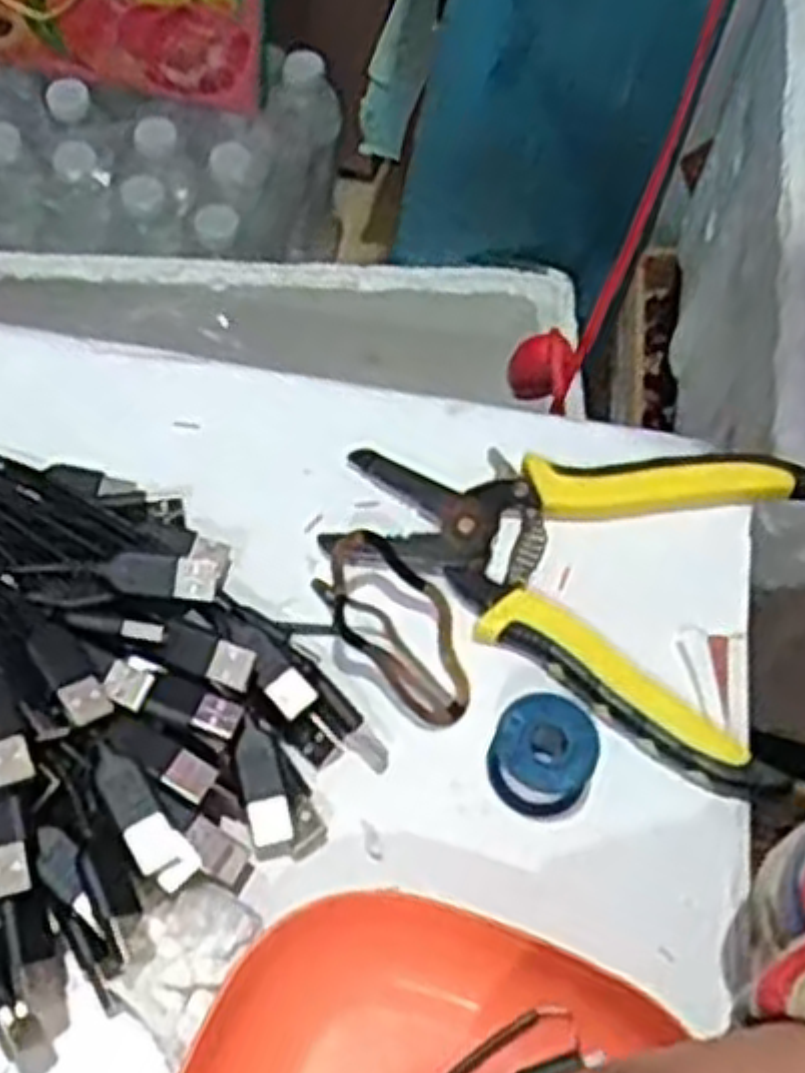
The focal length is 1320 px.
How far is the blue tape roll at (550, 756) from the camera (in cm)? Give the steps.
Edges: (543, 692), (543, 819)
True span: about 3.9 cm
Span in the image = 819 - 692 = 127 px
Distance from the camera = focal length * true span / span in the image = 1320 * 3.9 / 127 = 40.5 cm
